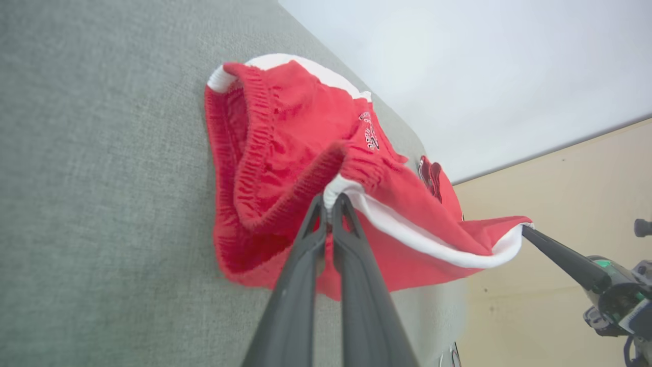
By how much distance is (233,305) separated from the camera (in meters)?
0.148

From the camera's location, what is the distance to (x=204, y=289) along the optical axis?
0.137 meters

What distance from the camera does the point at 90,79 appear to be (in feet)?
0.389

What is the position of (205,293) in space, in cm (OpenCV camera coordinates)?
(-6.9, 5.7, 13.7)

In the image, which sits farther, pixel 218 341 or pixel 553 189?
pixel 553 189

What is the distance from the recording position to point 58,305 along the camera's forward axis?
0.301 feet

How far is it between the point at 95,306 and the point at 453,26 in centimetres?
74.3

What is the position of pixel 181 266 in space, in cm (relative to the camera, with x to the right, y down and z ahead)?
(-7.8, 4.0, 13.1)

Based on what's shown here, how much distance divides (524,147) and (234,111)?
1291 millimetres

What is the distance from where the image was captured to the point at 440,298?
0.439 m

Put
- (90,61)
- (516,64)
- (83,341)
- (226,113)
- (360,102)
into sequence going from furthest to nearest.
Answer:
(516,64)
(360,102)
(226,113)
(90,61)
(83,341)

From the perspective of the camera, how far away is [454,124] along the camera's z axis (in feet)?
2.933

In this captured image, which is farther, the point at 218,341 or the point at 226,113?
the point at 226,113

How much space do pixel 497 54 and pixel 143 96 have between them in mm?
822

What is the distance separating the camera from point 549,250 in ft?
0.840

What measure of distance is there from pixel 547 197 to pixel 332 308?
1.050 meters

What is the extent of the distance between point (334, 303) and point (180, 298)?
5.03 inches

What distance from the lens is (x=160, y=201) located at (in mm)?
130

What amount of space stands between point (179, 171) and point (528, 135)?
1275mm

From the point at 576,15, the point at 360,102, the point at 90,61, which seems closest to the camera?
the point at 90,61

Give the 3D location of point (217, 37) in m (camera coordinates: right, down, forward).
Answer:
(-0.090, -0.128, 0.198)

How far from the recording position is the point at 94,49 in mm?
124

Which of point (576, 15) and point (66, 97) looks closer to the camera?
point (66, 97)
